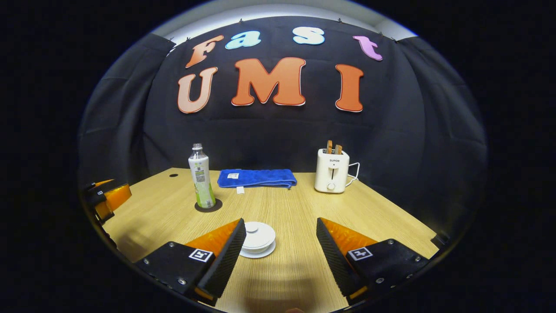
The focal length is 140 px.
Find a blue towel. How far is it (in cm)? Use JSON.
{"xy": [234, 178], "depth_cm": 58.0}
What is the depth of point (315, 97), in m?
0.617
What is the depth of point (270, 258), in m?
0.195
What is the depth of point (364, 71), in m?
0.543
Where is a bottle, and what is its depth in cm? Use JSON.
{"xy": [197, 159], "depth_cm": 29.7}
